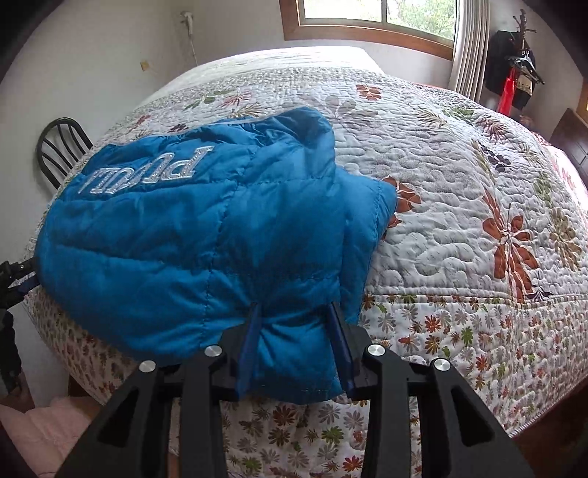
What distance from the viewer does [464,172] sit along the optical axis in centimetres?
20.2

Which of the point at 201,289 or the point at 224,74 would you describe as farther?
the point at 224,74

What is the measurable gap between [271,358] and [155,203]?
130 mm

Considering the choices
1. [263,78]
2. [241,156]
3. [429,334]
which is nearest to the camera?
[429,334]

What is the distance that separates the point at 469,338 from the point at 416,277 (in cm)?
6.8

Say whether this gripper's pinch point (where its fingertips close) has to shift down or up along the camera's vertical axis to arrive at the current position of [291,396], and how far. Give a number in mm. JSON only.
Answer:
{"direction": "down", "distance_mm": 41}

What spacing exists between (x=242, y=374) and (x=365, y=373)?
0.149 ft

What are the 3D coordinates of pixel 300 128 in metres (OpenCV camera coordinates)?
(0.006, -0.117, 0.193)

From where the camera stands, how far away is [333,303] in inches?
4.47

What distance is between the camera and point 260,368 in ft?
0.33

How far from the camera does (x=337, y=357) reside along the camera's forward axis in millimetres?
90

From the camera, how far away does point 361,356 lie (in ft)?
0.26

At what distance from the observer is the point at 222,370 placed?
7.1 cm

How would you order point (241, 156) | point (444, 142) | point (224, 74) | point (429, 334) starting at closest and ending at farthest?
point (429, 334) < point (241, 156) < point (444, 142) < point (224, 74)

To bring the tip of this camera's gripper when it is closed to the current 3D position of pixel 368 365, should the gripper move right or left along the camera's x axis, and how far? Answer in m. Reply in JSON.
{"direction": "right", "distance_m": 0.027}

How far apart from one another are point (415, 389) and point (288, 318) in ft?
0.23

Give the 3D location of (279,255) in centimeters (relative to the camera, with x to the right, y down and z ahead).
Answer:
(-0.7, 0.2, 12.0)

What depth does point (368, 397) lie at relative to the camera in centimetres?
6.6

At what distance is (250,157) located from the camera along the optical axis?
0.540 feet

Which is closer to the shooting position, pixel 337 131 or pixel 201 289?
pixel 201 289

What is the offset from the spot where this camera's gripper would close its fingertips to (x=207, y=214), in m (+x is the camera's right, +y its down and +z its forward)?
(-0.054, -0.059, 0.001)

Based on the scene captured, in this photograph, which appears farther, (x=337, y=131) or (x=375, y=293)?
(x=337, y=131)

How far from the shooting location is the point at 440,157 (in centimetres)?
22.2

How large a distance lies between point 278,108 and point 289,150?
22.5 cm

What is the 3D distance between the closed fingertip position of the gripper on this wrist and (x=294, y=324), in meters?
0.01

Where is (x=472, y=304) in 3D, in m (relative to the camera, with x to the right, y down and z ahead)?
(0.147, 0.044, 0.138)

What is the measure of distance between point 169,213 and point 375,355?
0.14 meters
